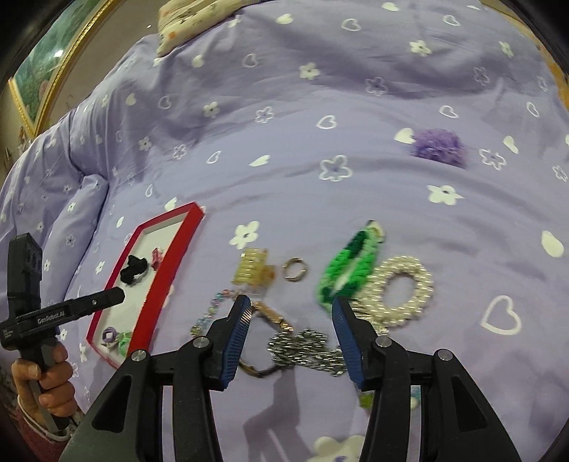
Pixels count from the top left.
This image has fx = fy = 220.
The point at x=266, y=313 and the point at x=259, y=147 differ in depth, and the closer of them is the point at x=266, y=313.
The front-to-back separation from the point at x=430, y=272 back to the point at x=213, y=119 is twenty-nine centimetres.
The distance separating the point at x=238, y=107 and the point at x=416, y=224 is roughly forty-five centimetres.
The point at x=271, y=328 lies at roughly eighteen centimetres from the camera.
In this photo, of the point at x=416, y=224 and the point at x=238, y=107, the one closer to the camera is the point at x=416, y=224.
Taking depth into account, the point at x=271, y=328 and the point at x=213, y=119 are forty-eight centimetres apart.
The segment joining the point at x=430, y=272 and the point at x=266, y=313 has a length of fifteen centimetres.
